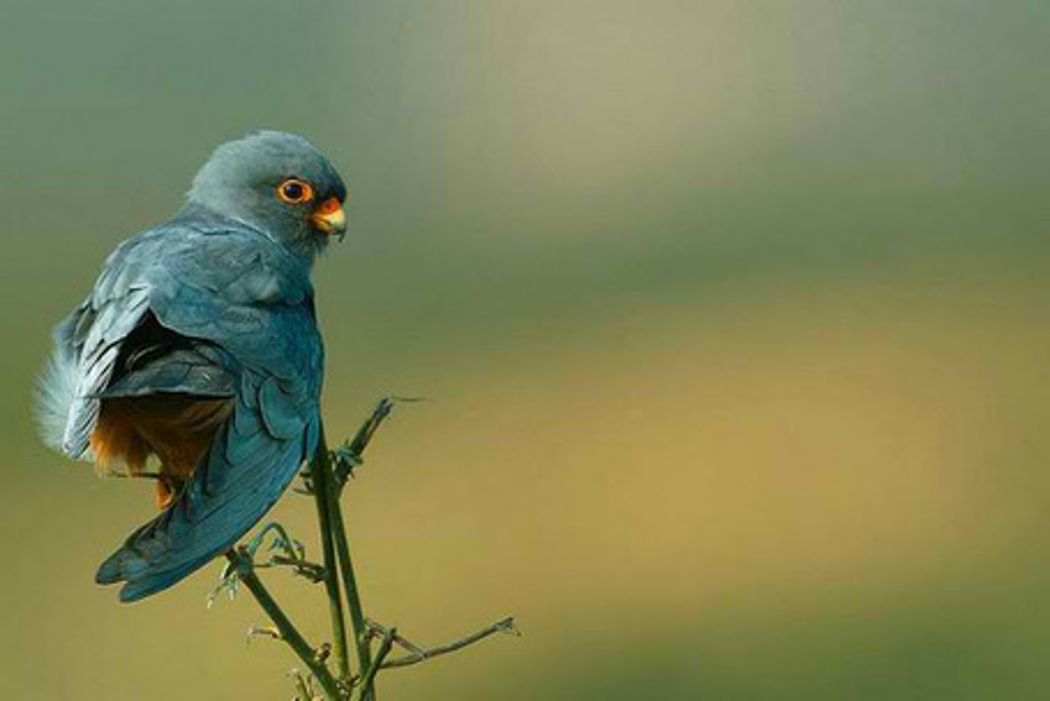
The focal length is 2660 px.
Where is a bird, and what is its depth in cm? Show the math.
Position in the image: (204, 358)
Edge pixels: (121, 598), (278, 132)
Span in the image = sqrt((278 - 121)^2 + (598 - 132)^2) = 492 px
True span: about 25.0 cm
Depth = focal length * true span / span in the image = 2660 * 25.0 / 492 = 135.2 cm
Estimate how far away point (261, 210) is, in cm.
165.4
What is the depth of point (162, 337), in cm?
133.9
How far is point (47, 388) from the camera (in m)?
1.378
